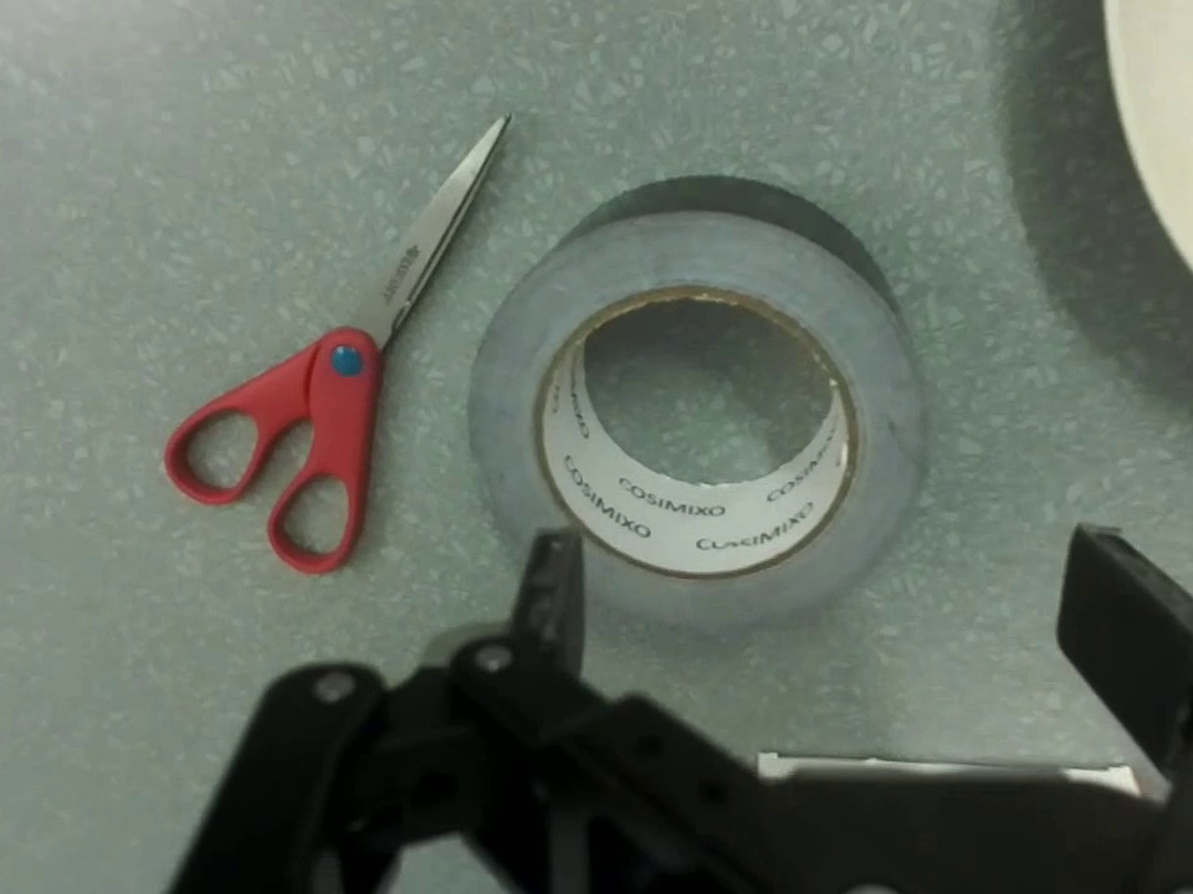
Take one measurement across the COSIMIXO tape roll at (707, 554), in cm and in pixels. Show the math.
Actual size ≈ 11.2 cm
Edge pixels: (483, 474), (903, 339)
Size in the image = √((903 - 483)² + (474 - 339)²) = 441 px
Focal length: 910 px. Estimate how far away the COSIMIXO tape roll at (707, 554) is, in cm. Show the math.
Depth = focal length × actual size / size in the image = 910 × 11.2 / 441 = 23.1 cm
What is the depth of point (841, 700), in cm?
32.0
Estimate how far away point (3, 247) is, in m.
0.29
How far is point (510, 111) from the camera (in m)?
0.25
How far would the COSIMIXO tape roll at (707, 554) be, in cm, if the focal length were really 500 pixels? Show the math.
Depth = focal length × actual size / size in the image = 500 × 11.2 / 441 = 12.7 cm
